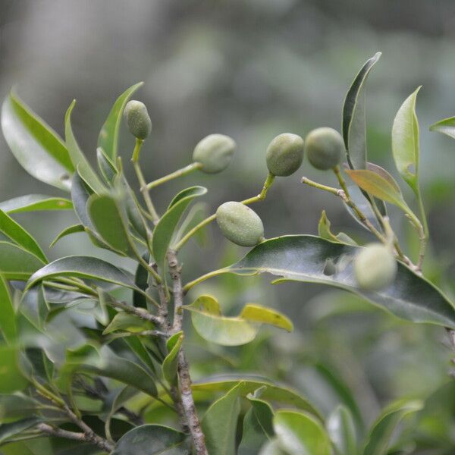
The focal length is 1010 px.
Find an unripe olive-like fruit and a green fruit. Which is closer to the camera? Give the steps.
Unripe olive-like fruit: at (240, 224), depth ≈ 28.4 cm
Green fruit: at (374, 267), depth ≈ 24.5 cm
Comparison: 24.5 < 28.4
Closer to the camera: green fruit
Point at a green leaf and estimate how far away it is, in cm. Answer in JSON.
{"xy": [356, 117], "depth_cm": 28.7}
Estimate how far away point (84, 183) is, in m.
0.295
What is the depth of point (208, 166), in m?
0.323
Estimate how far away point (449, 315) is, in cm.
26.2
